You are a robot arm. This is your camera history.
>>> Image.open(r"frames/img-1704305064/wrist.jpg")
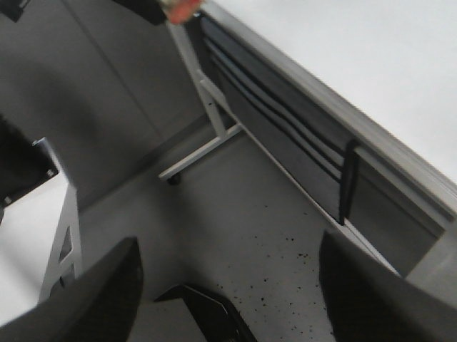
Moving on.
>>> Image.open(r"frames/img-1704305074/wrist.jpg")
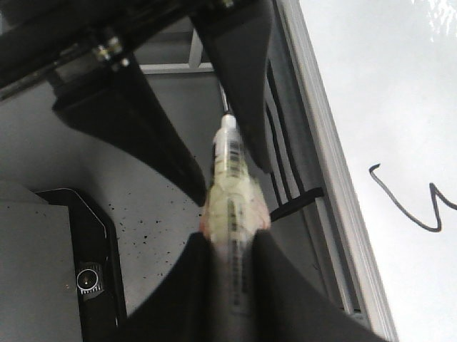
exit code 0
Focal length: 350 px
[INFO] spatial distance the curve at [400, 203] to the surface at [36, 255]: 26 inches
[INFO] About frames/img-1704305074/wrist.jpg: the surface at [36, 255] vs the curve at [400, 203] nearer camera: the curve at [400, 203]
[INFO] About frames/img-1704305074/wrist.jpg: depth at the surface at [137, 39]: 5 inches
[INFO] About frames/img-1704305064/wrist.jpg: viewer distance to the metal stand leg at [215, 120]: 48 inches
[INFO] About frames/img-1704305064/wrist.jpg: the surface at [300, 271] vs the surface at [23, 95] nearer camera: the surface at [23, 95]
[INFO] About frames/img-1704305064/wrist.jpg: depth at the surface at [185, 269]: 46 inches
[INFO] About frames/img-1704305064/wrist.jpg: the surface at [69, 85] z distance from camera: 37 inches
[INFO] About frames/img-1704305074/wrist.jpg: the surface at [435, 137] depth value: 11 inches
